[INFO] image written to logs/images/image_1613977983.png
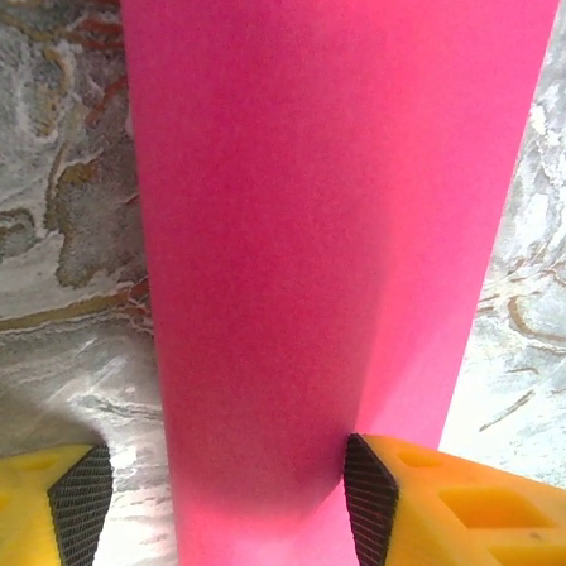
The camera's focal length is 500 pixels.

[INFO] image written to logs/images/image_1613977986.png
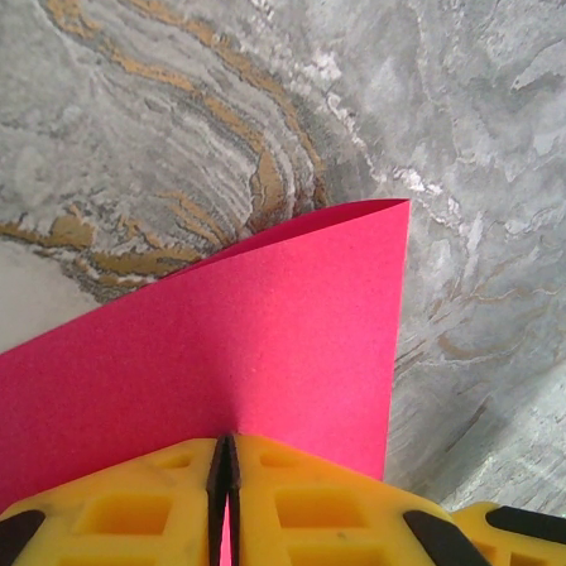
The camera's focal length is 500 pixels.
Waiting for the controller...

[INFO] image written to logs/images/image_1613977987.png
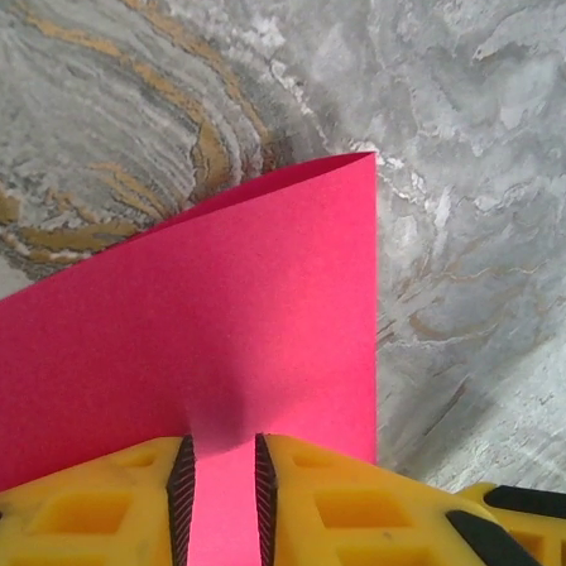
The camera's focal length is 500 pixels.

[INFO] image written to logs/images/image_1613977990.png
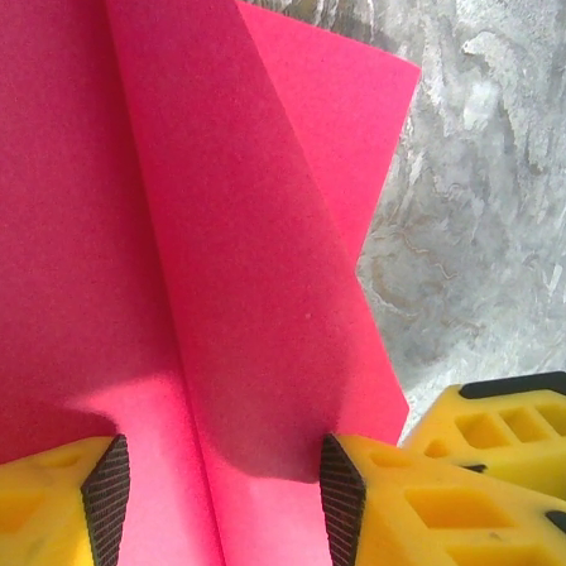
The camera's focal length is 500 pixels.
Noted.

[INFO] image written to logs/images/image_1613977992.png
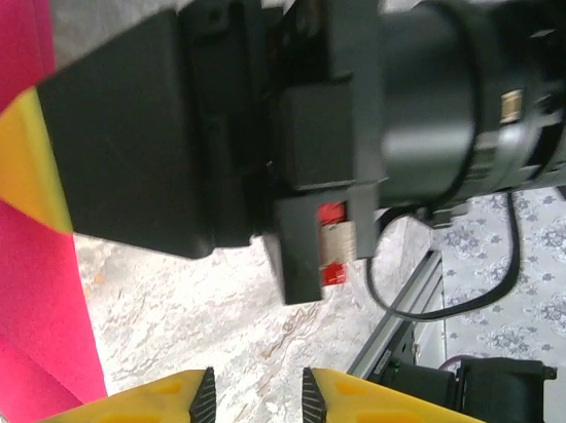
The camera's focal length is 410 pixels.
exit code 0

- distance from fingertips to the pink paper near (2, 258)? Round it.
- 9 cm
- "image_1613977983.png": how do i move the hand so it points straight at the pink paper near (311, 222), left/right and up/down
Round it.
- right 1 cm, up 5 cm
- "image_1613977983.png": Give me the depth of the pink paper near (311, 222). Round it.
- 8 cm
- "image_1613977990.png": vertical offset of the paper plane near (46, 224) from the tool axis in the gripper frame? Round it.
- up 5 cm
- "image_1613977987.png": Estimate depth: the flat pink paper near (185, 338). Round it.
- 8 cm
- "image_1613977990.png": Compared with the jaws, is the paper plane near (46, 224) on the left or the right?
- left
